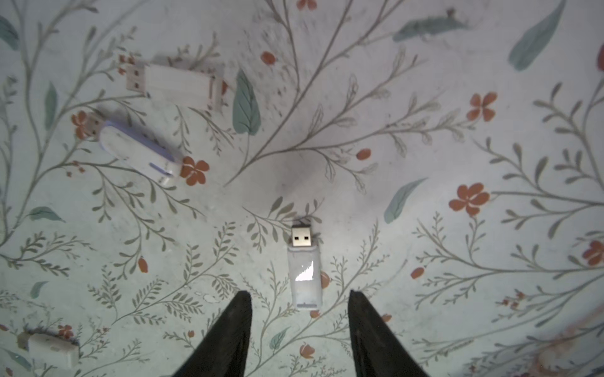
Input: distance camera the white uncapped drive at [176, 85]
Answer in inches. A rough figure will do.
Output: 5 inches
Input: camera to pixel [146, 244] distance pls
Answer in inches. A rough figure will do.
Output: 6 inches
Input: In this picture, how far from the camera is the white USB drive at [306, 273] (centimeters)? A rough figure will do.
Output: 13 centimeters
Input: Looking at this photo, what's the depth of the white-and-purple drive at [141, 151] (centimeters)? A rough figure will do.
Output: 12 centimeters
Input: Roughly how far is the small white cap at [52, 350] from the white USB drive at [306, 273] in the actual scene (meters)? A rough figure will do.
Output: 0.22 meters
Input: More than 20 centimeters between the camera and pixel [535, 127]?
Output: No
